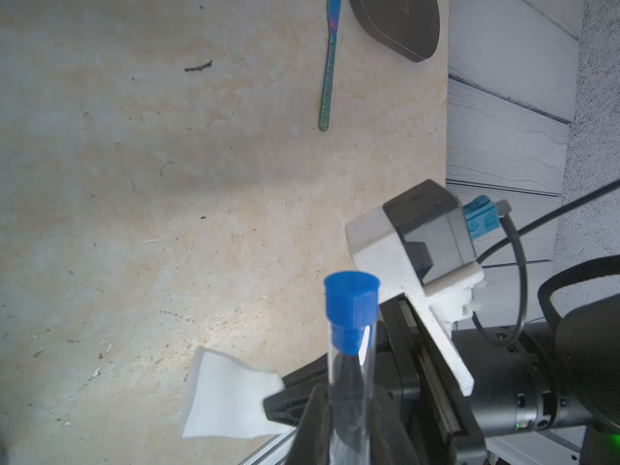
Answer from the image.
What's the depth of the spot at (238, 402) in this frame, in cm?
14.5cm from the camera.
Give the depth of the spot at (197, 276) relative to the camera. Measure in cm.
It's about 29.5cm away.
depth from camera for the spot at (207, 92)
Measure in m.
Depth: 0.285m.
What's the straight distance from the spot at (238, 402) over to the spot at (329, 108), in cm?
Around 34.2cm, point to point.
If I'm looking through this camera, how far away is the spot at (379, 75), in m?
The camera is 0.423m from the spot at (379, 75).
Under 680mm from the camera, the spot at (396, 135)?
Yes.
